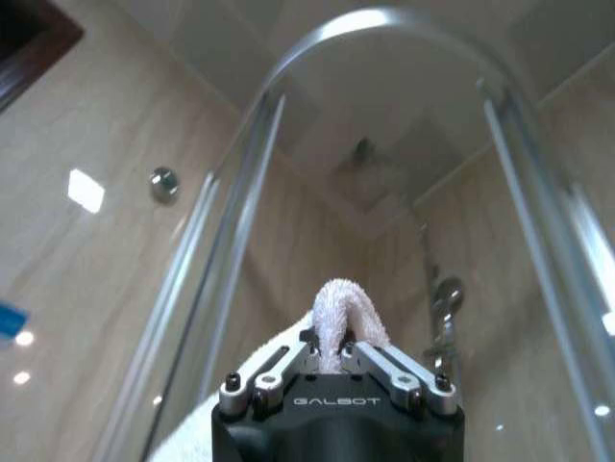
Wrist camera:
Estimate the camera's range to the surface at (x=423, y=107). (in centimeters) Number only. 124.8
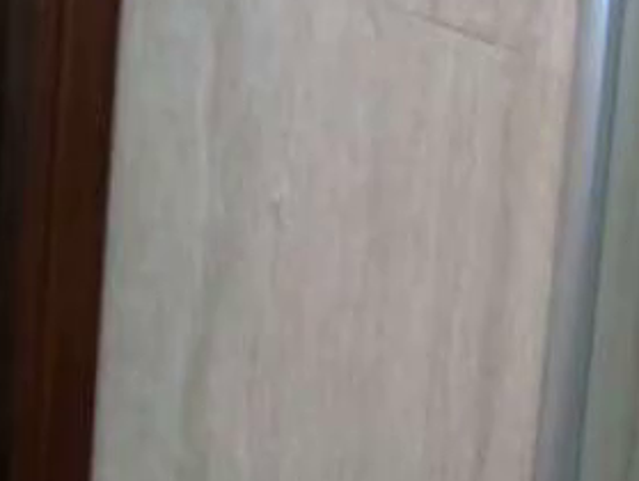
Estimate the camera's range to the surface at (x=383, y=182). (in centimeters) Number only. 71.2
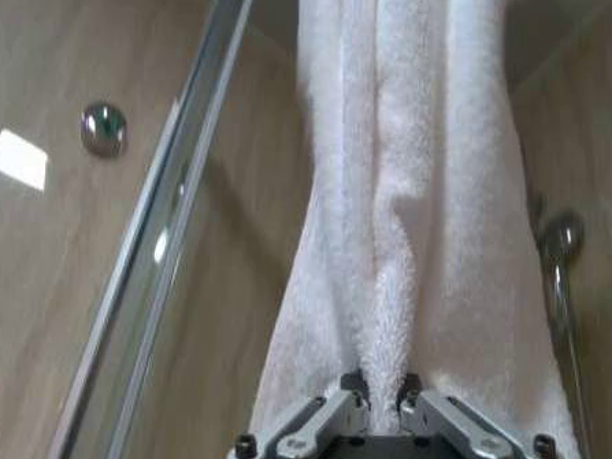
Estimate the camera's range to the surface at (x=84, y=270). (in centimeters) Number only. 91.2
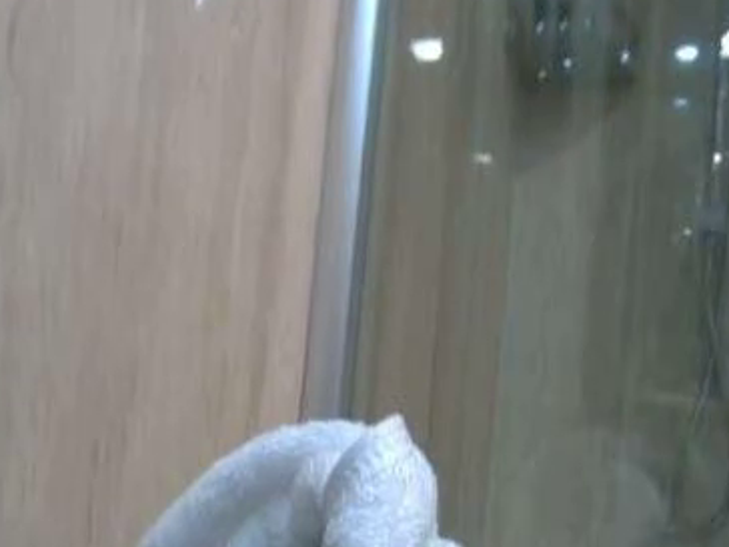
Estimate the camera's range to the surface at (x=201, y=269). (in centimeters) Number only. 49.0
